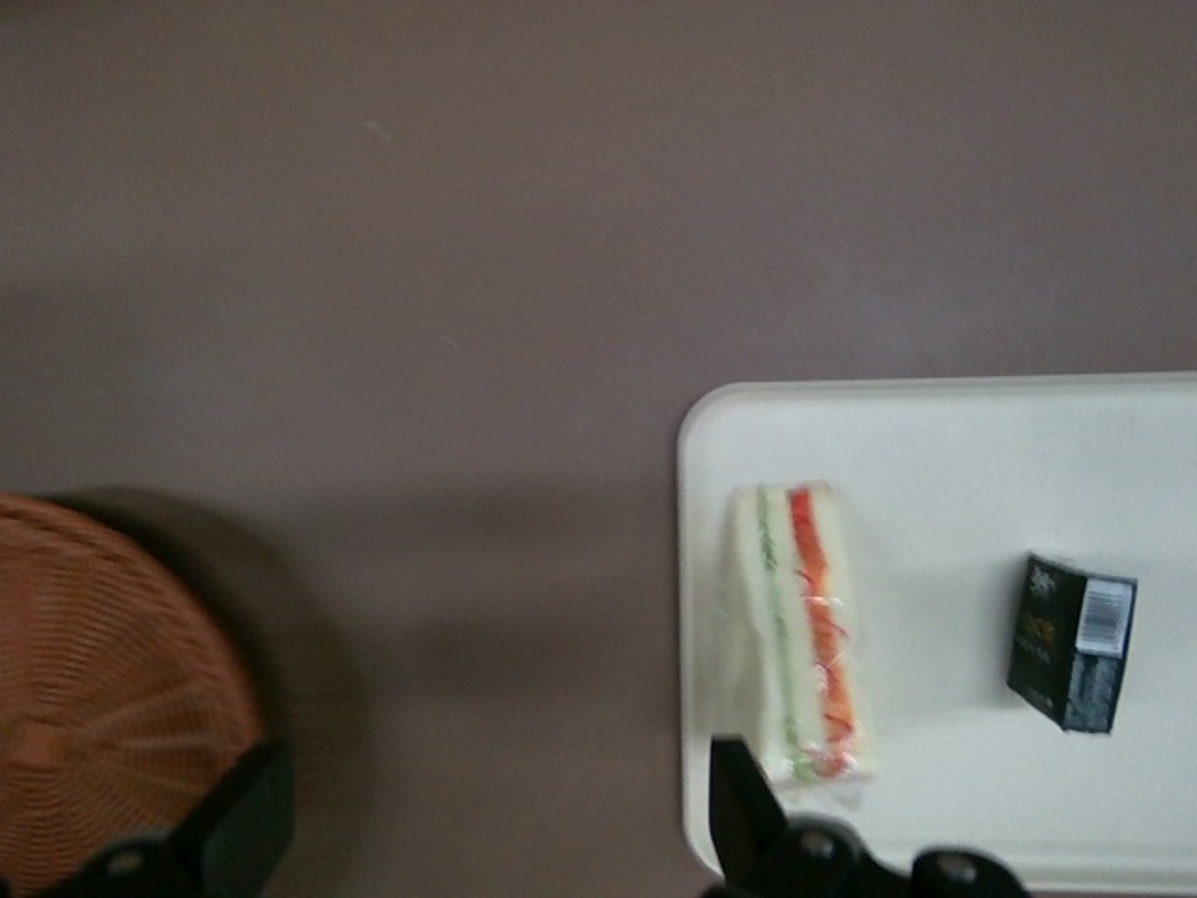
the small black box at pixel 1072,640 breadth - 0.053 m.
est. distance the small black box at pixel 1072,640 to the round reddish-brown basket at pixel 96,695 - 0.503 m.
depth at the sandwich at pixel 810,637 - 0.355 m.
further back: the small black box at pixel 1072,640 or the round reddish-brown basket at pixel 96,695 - The round reddish-brown basket.
